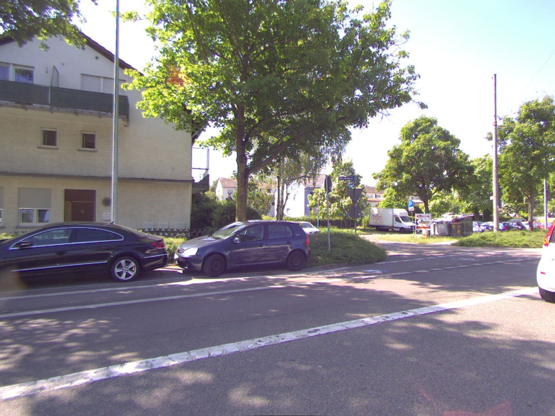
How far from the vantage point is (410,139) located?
2589 centimetres

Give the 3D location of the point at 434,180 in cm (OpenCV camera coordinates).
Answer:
(1476, -248, 3157)

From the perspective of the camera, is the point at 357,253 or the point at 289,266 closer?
the point at 289,266

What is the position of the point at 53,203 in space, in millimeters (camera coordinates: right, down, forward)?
(-10515, -189, 16403)

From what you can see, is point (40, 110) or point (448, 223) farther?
point (448, 223)

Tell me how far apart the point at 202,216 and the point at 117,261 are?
10.4 metres

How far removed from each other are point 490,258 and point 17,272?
559 inches

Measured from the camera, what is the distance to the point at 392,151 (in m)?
27.6

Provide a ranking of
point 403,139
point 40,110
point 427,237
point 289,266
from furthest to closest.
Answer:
1. point 403,139
2. point 427,237
3. point 40,110
4. point 289,266

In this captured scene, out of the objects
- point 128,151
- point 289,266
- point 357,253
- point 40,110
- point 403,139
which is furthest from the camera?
point 403,139

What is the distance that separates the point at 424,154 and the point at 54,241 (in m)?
25.5

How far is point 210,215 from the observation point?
60.7 ft

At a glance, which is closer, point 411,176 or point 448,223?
point 411,176

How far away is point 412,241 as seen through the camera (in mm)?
22688

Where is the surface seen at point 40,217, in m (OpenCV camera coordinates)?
(-11.20, 0.42, 16.52)

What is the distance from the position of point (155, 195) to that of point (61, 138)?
4.84 m

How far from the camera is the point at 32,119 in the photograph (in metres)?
16.2

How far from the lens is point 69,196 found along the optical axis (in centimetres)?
1661

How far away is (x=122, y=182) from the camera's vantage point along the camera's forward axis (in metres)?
17.5

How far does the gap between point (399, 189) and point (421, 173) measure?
296cm

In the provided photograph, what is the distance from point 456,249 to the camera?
16.0 meters

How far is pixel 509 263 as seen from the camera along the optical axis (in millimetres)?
10539

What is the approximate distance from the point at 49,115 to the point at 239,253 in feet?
41.6
